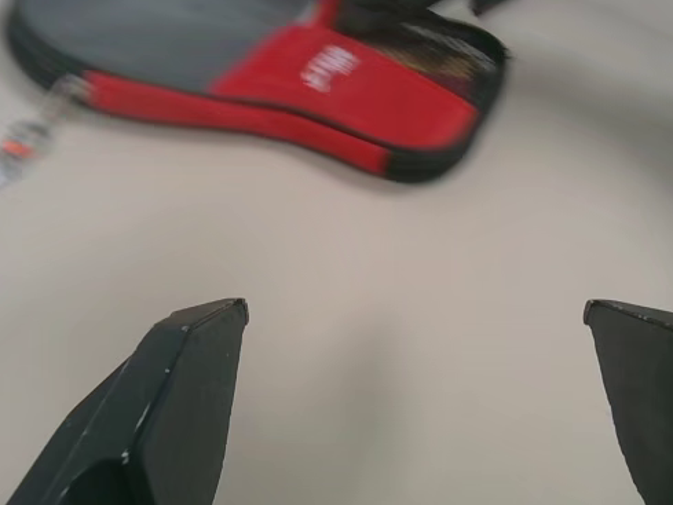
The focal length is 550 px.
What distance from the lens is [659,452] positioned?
0.241 ft

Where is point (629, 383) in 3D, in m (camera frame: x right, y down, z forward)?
(0.048, 0.021, 0.084)

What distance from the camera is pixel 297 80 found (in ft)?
0.915

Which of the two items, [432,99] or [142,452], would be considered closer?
[142,452]

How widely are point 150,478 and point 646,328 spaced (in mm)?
72

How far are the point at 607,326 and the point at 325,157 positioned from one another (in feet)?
0.675

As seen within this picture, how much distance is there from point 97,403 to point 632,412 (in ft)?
0.257

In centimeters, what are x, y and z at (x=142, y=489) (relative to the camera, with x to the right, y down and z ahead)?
(-2.2, 2.7, 6.1)

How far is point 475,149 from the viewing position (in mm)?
304

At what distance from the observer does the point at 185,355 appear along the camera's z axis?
2.88 inches

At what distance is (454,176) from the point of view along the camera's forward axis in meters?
0.285

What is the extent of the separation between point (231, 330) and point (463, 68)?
0.265 m

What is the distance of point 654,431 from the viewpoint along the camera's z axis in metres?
0.075

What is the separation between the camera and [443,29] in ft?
1.074

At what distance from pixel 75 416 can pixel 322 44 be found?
272mm

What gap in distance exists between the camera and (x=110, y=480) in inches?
2.35

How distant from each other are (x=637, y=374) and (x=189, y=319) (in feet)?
0.229

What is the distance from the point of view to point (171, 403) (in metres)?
0.067

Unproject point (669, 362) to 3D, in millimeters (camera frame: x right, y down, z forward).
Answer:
(47, 16, 72)
